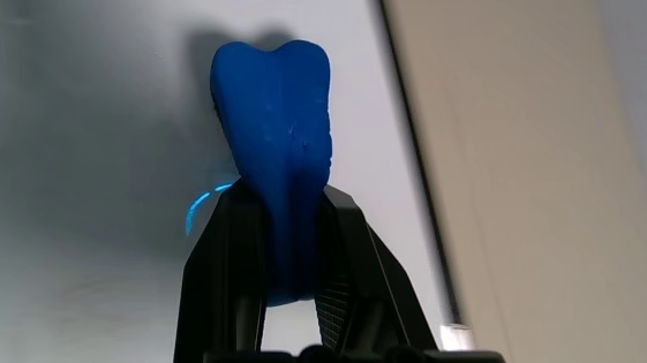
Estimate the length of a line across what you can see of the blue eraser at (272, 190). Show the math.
Actual span ≈ 6.8 cm
Edge pixels: (270, 51), (274, 306)
Apparent span = sqrt((274 - 270)^2 + (306 - 51)^2) = 255 px
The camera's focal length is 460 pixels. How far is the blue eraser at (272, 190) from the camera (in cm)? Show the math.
Depth = focal length * actual span / apparent span = 460 * 6.8 / 255 = 12.3 cm
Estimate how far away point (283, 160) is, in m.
0.116
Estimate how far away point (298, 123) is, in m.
0.120
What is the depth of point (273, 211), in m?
0.114
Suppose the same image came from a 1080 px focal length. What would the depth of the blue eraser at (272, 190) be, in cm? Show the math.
Depth = focal length * actual span / apparent span = 1080 * 6.8 / 255 = 28.8 cm
